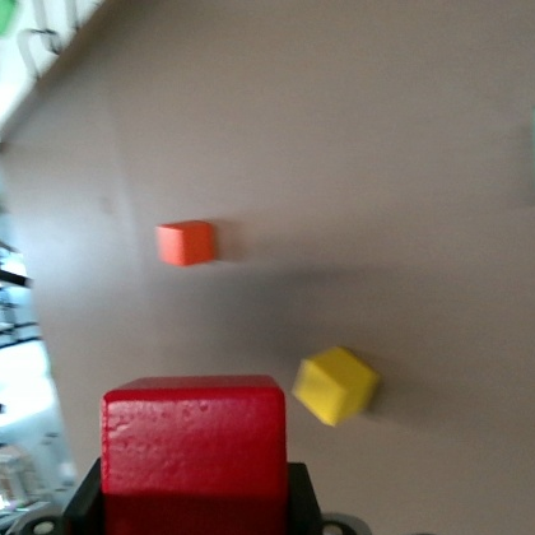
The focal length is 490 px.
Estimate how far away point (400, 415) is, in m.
0.463
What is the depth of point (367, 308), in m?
0.465
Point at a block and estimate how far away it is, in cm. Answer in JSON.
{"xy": [192, 446], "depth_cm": 13.6}
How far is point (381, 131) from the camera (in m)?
0.408
